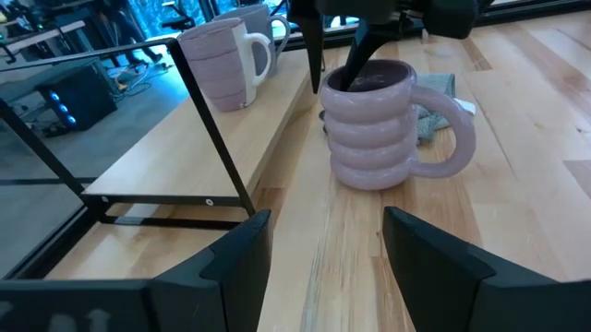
(1) Does the lavender mug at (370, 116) span more than 9 in in width?
Solution: No.
(2) Depth from the camera, the grey cloth at (440, 82) as reference: is the lavender mug farther or closer?
Solution: Closer.
(3) Which horizontal direction should the grey cloth at (440, 82) be moved so that it is in the centre of the image, not off to one side?
Solution: Left.
